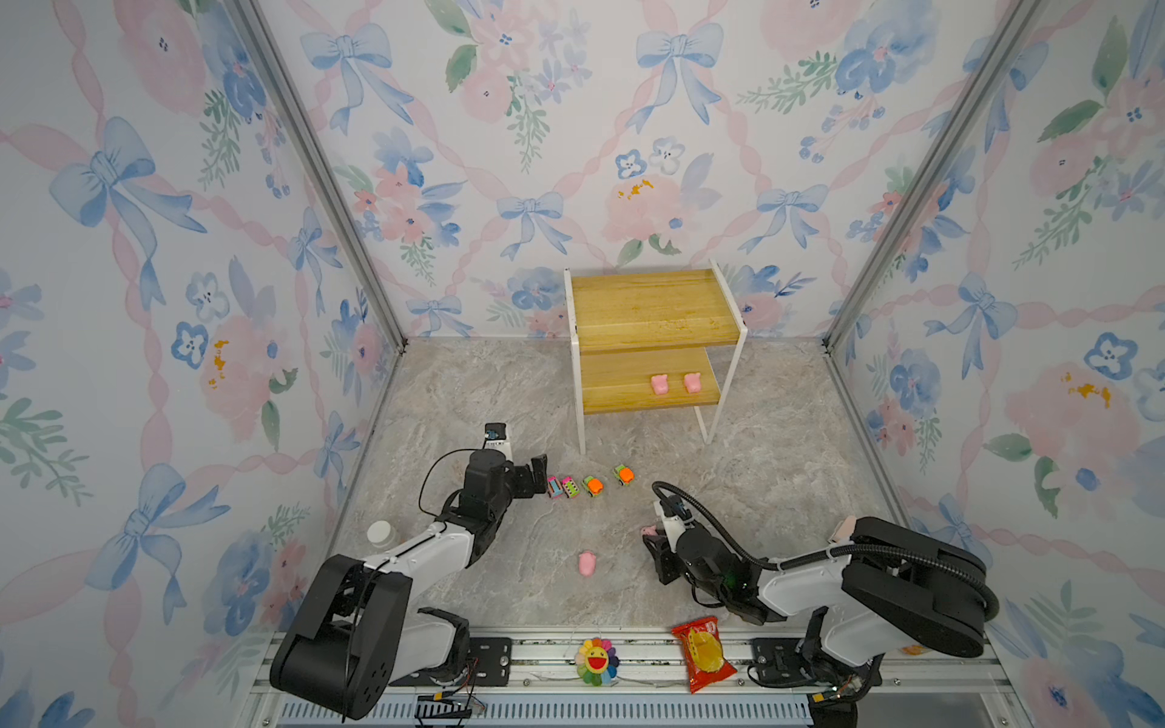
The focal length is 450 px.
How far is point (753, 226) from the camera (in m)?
1.003
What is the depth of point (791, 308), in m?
1.180
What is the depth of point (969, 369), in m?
0.813
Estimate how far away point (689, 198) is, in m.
0.949
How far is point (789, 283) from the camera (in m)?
1.124
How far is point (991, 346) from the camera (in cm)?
76.9
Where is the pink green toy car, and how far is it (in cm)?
(571, 489), 92.4 cm
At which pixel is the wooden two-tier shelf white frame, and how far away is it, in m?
(641, 338), 0.773 m
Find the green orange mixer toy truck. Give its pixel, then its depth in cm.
(592, 485), 93.1 cm
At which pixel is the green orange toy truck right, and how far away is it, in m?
(625, 475), 0.946 m
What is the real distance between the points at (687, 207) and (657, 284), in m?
0.241
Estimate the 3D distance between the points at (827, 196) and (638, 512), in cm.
76.8
